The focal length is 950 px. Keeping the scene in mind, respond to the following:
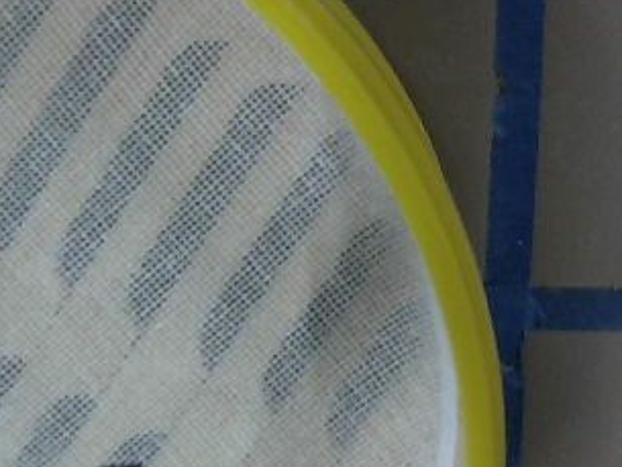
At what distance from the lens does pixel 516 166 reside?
20.0cm

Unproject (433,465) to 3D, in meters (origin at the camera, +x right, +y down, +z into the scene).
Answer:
(0.023, 0.043, 0.182)

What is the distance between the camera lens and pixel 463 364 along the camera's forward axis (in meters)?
0.147

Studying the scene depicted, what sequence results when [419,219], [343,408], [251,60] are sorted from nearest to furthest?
1. [419,219]
2. [251,60]
3. [343,408]

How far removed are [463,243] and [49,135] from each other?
0.082 m

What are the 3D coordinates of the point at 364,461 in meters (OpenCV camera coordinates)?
(0.011, 0.045, 0.192)

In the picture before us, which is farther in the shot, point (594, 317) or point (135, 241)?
point (594, 317)

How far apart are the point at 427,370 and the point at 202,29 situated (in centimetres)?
7.6

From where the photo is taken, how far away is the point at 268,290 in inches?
7.26

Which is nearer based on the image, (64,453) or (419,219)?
(419,219)

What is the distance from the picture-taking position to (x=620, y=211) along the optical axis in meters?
0.202

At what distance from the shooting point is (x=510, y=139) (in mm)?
198

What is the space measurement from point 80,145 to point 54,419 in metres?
0.057

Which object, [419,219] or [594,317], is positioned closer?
[419,219]

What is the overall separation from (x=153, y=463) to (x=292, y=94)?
81mm

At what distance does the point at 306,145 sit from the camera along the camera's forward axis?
17.4 cm

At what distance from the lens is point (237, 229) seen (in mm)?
181

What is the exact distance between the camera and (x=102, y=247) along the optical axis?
18.5 cm

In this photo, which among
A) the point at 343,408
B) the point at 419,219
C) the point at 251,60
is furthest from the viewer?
the point at 343,408

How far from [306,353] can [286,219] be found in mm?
27

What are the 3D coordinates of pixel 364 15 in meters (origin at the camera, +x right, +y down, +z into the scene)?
(0.011, -0.045, 0.192)

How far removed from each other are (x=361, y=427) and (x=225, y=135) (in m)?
0.064

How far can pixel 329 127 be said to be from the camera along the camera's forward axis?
17.2 cm
